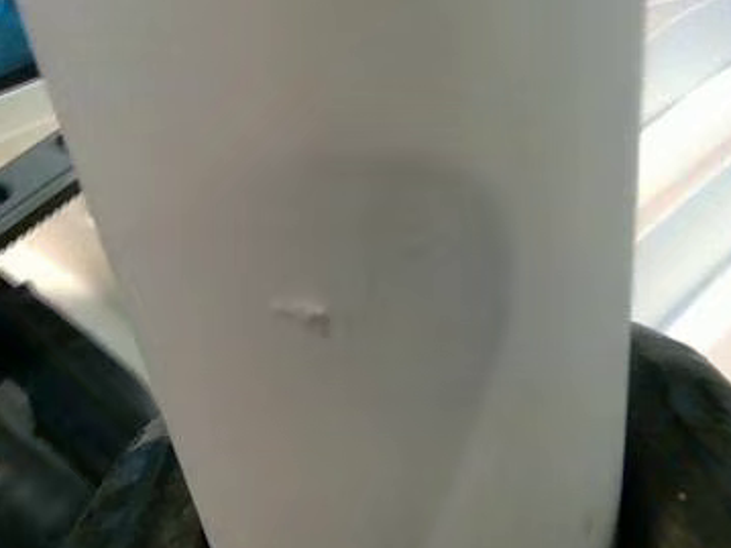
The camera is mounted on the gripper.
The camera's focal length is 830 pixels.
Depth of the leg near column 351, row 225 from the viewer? 5.3 cm.
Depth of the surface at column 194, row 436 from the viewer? 6.0 cm.
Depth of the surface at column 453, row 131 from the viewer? 5.3 cm.
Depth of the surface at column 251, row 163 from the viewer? 5.2 cm.
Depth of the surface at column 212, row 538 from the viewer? 6.3 cm.
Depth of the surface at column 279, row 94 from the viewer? 5.2 cm.
